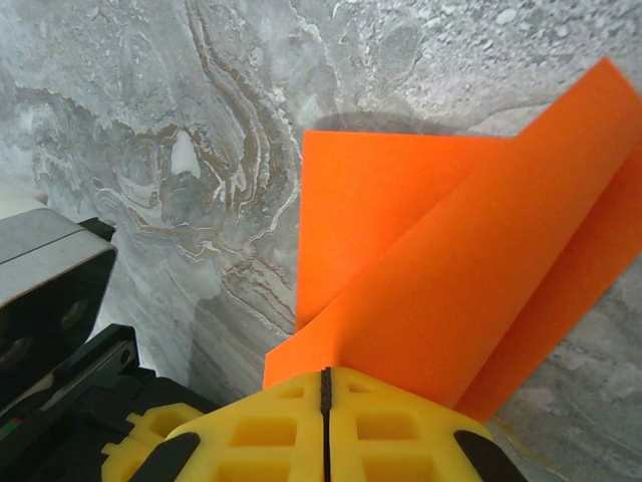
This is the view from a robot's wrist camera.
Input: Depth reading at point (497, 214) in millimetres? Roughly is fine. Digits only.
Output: 73
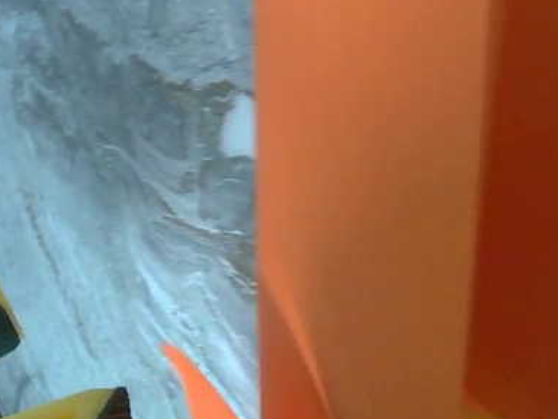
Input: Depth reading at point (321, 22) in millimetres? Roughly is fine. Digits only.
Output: 110
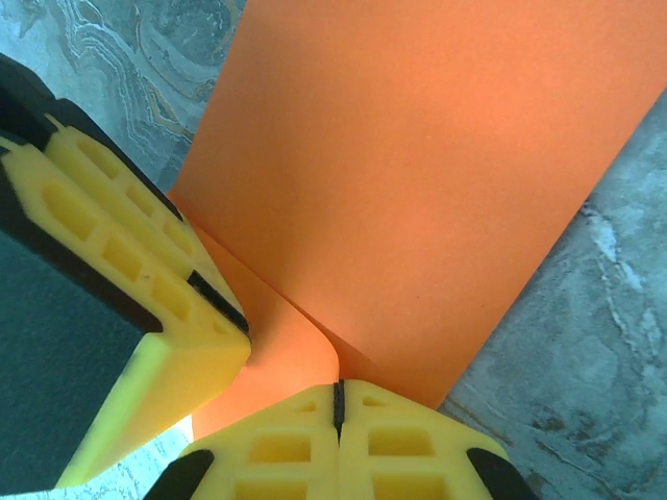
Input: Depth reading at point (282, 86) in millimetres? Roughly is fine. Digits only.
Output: 103
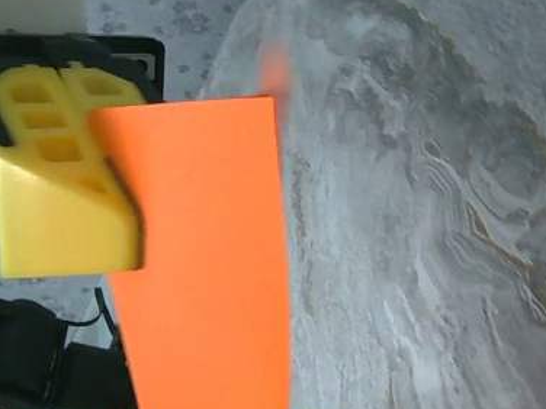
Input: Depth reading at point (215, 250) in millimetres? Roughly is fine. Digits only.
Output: 126
